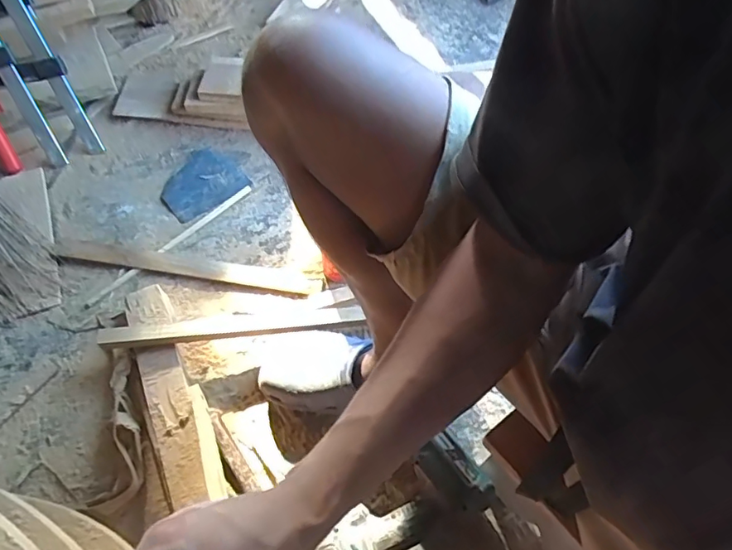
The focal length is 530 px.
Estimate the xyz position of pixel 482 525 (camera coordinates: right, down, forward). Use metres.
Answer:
(0.143, 0.308, 0.655)

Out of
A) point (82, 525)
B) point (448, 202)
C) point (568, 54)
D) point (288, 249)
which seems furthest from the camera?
point (288, 249)

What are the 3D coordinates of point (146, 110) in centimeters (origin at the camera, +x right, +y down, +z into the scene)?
(-41.0, -30.6, 99.2)

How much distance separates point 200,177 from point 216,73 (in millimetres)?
181

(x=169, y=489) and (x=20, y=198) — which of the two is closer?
(x=169, y=489)

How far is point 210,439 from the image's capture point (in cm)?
66.9

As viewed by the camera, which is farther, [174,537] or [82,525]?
[82,525]

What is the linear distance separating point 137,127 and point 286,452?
0.66 metres

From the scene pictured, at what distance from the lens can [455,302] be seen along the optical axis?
376 mm

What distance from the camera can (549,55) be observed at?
0.29m

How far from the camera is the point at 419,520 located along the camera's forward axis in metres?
0.62

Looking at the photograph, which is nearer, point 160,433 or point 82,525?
point 82,525

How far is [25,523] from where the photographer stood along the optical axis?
0.47 metres

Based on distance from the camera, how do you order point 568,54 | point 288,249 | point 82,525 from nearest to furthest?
point 568,54, point 82,525, point 288,249

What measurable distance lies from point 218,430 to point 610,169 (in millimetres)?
579

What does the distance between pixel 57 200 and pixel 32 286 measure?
0.18 m

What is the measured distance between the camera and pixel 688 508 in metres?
0.31

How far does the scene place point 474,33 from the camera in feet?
3.65

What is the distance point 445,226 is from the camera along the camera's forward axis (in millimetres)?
434

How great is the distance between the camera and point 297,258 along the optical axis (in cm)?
84.9

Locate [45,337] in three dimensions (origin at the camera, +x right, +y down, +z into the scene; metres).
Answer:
(-0.474, 0.092, 0.787)

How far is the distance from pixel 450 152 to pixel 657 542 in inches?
11.52

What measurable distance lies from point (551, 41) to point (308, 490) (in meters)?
0.29
